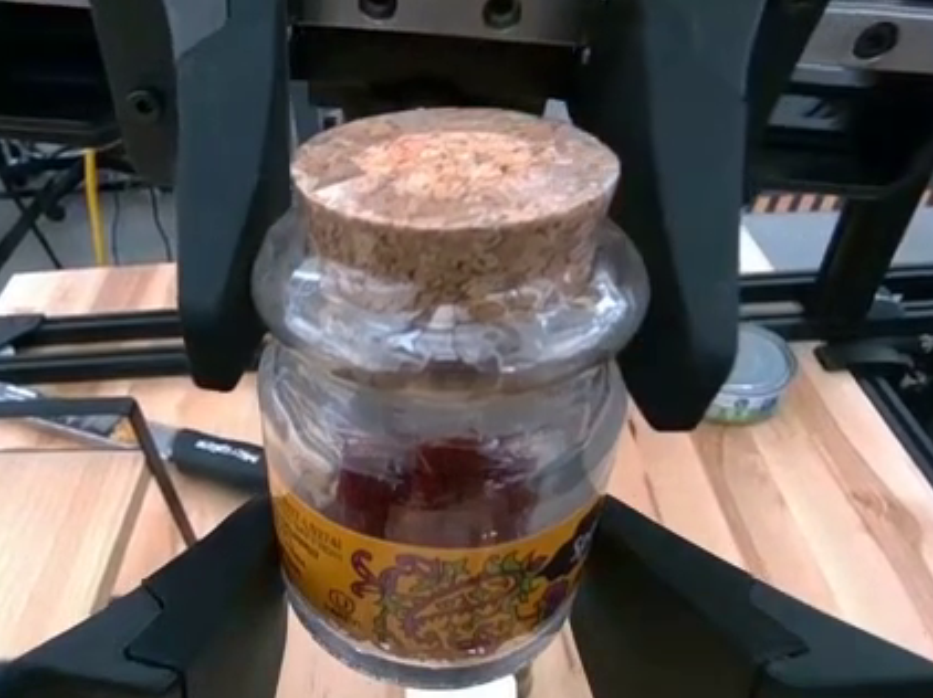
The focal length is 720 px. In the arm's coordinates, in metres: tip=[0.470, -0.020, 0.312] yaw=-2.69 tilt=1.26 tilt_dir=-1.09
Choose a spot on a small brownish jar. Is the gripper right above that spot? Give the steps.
Small brownish jar: at (452, 272)
Spot straight below the gripper: (432, 525)
Gap right in the picture ~ 0.003 m
Gap up in the picture ~ -0.022 m, ignoring height (the point only appears above the landing spot because of the viewpoint)
Picture right, in the arm's axes = (cos(yaw), sin(yaw)) = (cos(-2.69), sin(-2.69)) = (-0.900, -0.436)
Picture up, in the arm's axes = (-sin(yaw), cos(yaw)) = (0.436, -0.900)
Move = gap right * picture right + gap up * picture up = 0.003 * (-0.900, -0.436) + (-0.022) * (0.436, -0.900) = (-0.012, 0.018) m
Goal = tip + move = (0.470, -0.020) + (-0.012, 0.018) = (0.458, -0.002) m
Length of the move = sqrt((-0.012)**2 + 0.018**2) = 0.022 m
Lined up (within 0.02 m)? 0.022 >= 0.02, so no
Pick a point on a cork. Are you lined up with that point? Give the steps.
Cork: at (452, 195)
Spot straight below the gripper: (432, 525)
Gap right in the picture ~ 0.003 m
Gap up in the picture ~ -0.017 m, ignoring height (the point only appears above the landing spot because of the viewpoint)
Picture right, in the arm's axes = (cos(yaw), sin(yaw)) = (cos(-2.69), sin(-2.69)) = (-0.900, -0.436)
Picture up, in the arm's axes = (-sin(yaw), cos(yaw)) = (0.436, -0.900)
Move = gap right * picture right + gap up * picture up = 0.003 * (-0.900, -0.436) + (-0.017) * (0.436, -0.900) = (-0.010, 0.014) m
Goal = tip + move = (0.470, -0.020) + (-0.010, 0.014) = (0.460, -0.006) m
Length of the move = sqrt((-0.010)**2 + 0.014**2) = 0.017 m
Lined up (within 0.02 m)? 0.017 < 0.02, so yes
